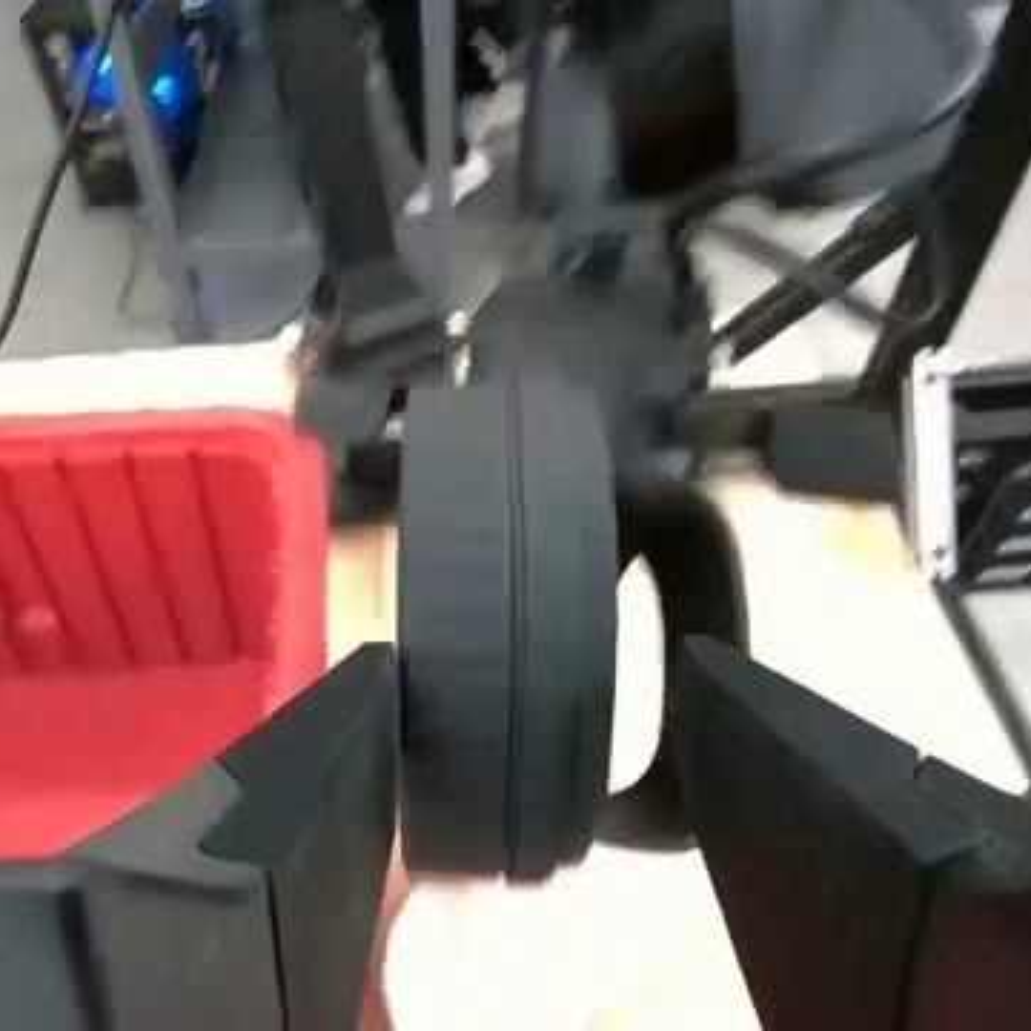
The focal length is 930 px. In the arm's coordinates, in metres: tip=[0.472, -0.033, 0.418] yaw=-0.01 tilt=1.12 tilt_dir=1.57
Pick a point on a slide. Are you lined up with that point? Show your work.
Slide: pixel (508, 645)
Where the gripper would land, going straight down: (547, 686)
Gap right in the picture: about -0.005 m
Gap up in the picture: about 0.000 m
Picture right, in the arm's axes = (cos(yaw), sin(yaw)) = (cos(-0.01), sin(-0.01)) = (1.000, -0.010)
Picture up, in the arm's axes = (-sin(yaw), cos(yaw)) = (0.010, 1.000)
Move = gap right * picture right + gap up * picture up = -0.005 * (1.000, -0.010) + 0.000 * (0.010, 1.000) = (-0.005, 0.000) m
Target = tip + move = (0.472, -0.033) + (-0.005, 0.000) = (0.467, -0.033) m
Distance to move = sqrt((-0.005)^2 + 0.000^2) = 0.005 m
Lined up (within 0.02 m)? 0.005 < 0.02, so yes
